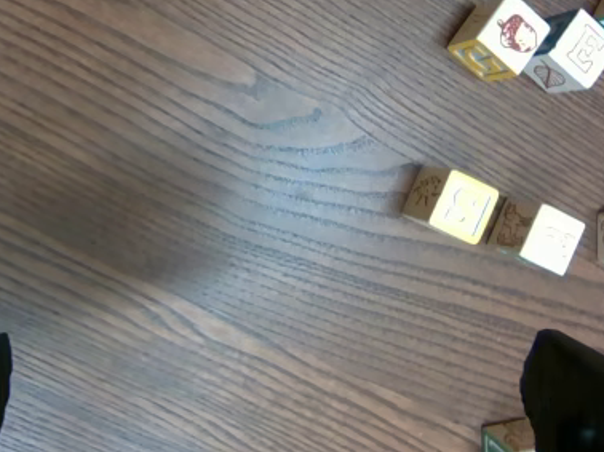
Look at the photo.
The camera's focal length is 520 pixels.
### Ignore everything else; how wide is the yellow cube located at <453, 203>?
Just about 4.1 cm.

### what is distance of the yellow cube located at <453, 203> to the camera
It's 26.1 cm away.

